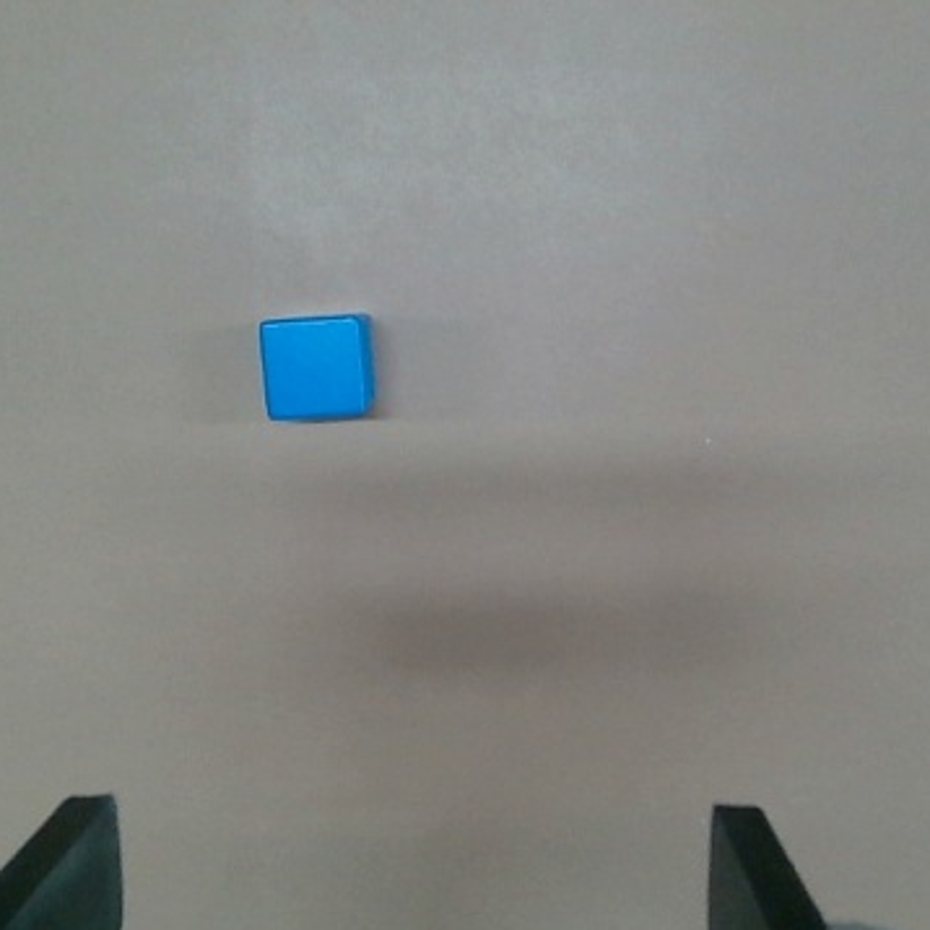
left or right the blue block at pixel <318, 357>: left
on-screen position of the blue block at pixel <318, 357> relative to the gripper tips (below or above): above
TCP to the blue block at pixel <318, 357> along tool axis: 0.346 m
